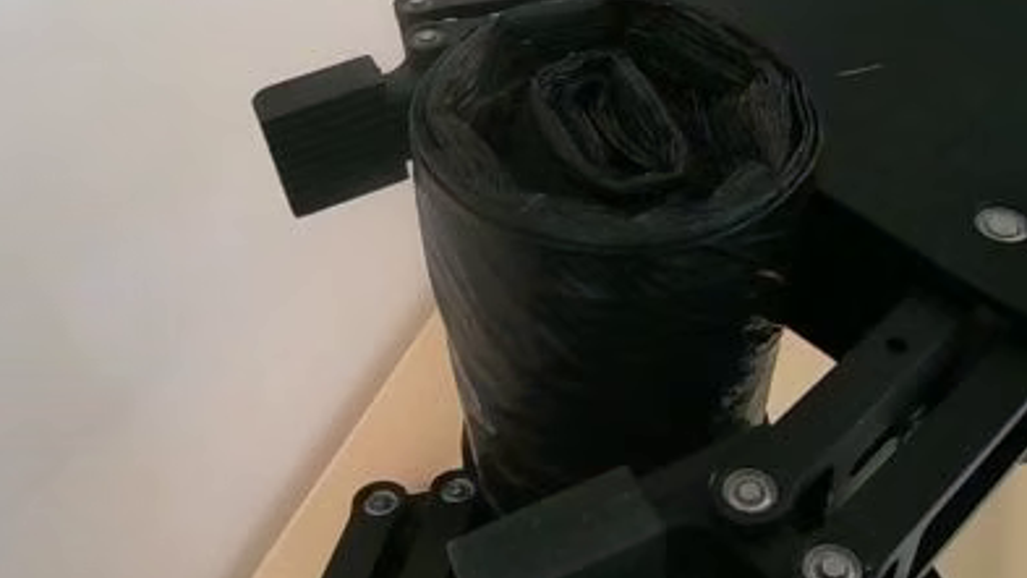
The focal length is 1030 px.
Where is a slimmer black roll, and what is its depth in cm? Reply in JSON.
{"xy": [615, 153], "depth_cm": 11.1}
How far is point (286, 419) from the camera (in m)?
0.339
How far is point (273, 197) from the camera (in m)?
0.313
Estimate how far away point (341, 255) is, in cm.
35.7
